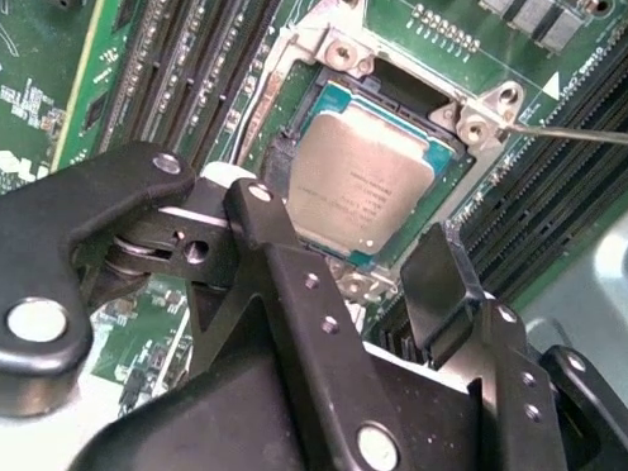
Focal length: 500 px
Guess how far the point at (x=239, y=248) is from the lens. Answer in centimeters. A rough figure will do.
10
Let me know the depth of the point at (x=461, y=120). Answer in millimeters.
147
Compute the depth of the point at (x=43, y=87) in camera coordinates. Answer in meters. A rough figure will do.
0.15
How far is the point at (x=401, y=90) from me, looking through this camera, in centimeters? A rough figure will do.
15
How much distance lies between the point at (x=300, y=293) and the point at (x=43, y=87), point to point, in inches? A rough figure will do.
5
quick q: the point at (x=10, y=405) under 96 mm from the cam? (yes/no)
Yes
